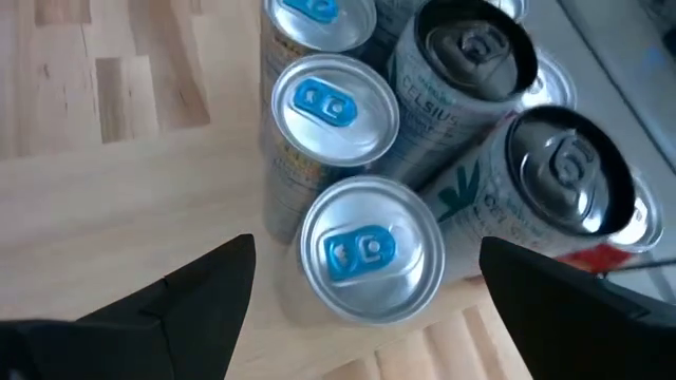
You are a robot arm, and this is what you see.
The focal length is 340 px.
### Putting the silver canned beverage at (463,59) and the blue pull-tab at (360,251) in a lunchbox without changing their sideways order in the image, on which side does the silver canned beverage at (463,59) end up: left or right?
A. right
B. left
A

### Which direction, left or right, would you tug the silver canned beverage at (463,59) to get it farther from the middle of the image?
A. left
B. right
B

